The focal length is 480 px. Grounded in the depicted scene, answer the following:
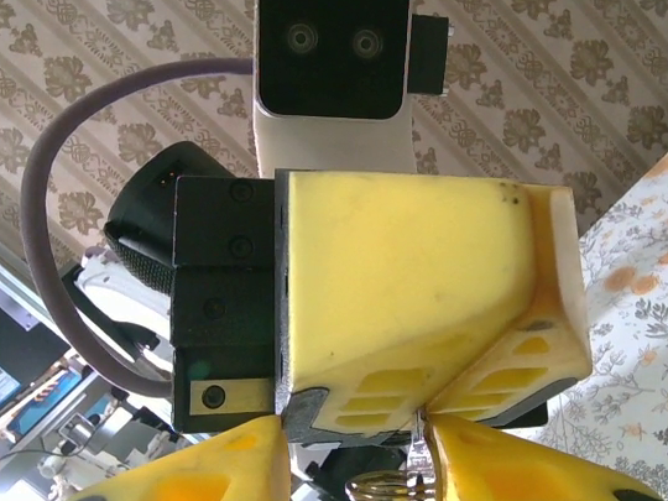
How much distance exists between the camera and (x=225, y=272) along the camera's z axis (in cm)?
12.7

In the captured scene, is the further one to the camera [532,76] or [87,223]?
[87,223]

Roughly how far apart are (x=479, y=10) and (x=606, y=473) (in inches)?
30.33

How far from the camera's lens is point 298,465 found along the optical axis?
1.411 ft

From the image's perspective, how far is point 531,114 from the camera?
73.2cm

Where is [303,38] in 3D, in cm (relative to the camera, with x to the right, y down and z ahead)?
(-0.8, -5.8, 13.2)

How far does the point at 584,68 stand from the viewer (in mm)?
721

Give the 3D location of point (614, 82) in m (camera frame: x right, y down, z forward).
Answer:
(0.431, -0.259, 0.724)

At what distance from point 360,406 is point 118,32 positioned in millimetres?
808

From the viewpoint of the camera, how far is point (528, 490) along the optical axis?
7.0 centimetres

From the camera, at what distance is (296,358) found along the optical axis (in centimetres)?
6.6

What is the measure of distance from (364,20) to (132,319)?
1.006 ft

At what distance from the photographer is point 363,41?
5.27 inches

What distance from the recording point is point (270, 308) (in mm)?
128

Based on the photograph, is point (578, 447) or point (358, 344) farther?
point (578, 447)

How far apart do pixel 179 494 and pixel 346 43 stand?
0.12 meters

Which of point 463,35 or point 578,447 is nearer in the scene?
point 578,447

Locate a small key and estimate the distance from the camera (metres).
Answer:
[419,449], 0.088 metres
